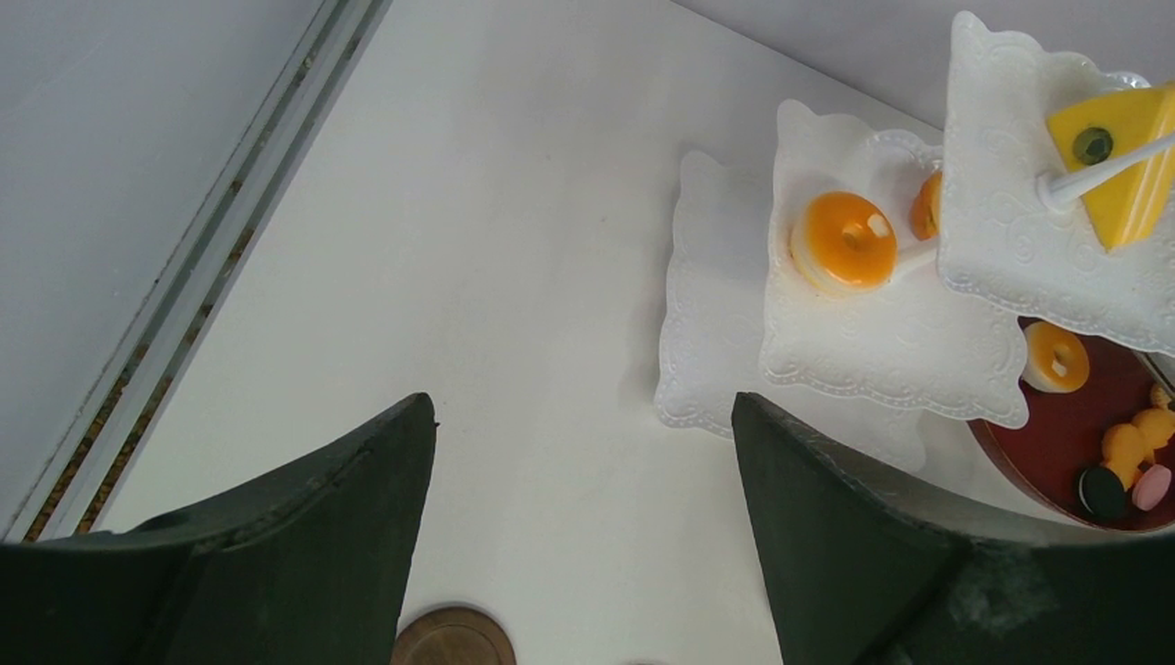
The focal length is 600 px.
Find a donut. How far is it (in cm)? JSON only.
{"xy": [843, 241], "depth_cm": 36.6}
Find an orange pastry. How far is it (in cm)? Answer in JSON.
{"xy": [919, 227], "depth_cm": 39.4}
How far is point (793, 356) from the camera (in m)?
0.37
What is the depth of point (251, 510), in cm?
7.8
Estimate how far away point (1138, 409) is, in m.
0.59
